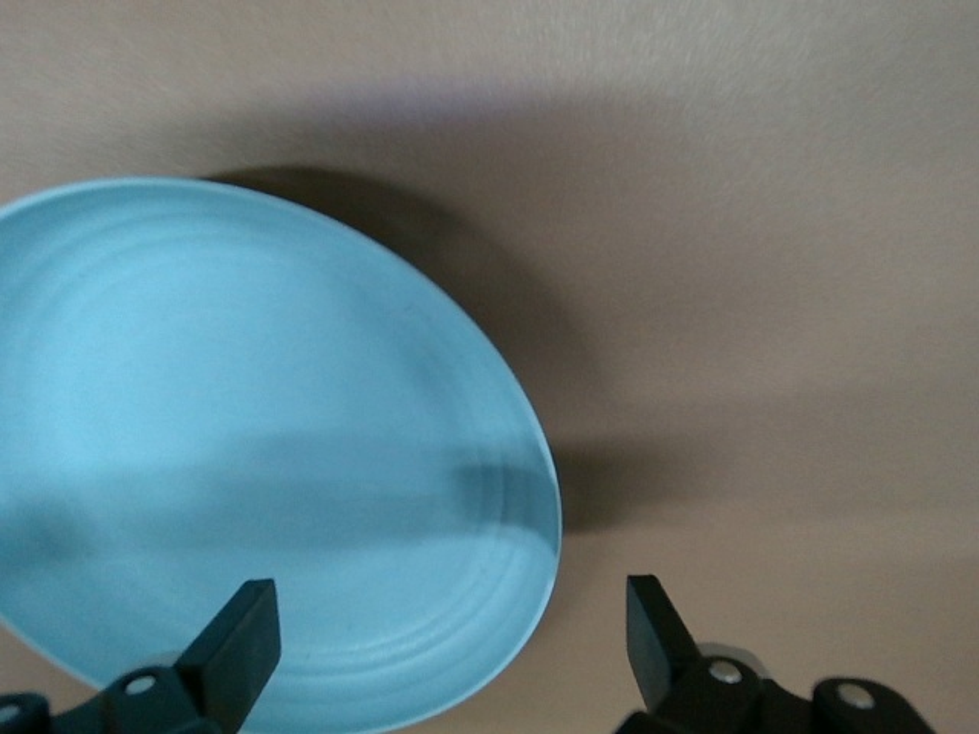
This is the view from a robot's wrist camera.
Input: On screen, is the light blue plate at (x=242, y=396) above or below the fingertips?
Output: Above
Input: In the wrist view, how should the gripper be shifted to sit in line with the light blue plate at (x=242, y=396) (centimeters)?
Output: Left: 6.7 centimeters, then up: 4.8 centimeters
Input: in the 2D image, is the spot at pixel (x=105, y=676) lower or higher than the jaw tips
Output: Lower
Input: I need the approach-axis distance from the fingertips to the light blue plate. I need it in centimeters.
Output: 2.7 centimeters
